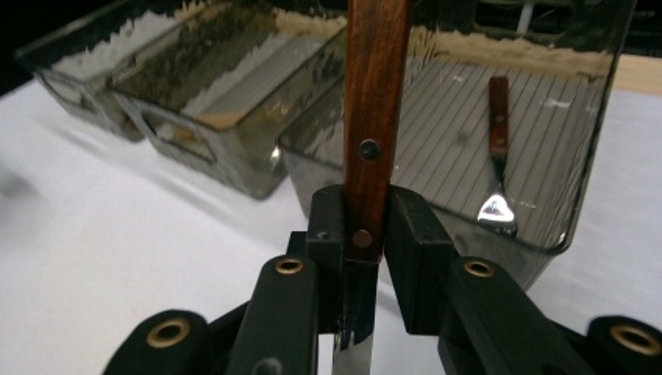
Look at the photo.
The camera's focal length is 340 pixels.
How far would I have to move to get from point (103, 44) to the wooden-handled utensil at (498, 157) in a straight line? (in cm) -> 48.1
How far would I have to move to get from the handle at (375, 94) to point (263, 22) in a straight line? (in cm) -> 41.2
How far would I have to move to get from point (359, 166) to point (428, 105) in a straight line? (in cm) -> 25.7
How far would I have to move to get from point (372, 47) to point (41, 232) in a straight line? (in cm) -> 35.2
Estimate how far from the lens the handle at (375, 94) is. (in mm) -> 80
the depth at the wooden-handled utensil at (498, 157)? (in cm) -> 26.0
